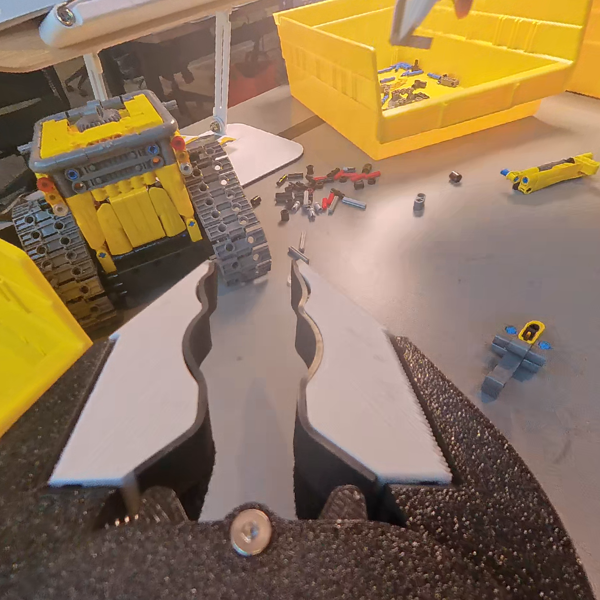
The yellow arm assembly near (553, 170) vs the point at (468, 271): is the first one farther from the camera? Yes.
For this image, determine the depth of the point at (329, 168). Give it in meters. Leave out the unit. 0.391
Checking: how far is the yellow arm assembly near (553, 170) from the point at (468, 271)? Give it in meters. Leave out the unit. 0.130
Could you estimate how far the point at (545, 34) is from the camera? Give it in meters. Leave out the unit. 0.392
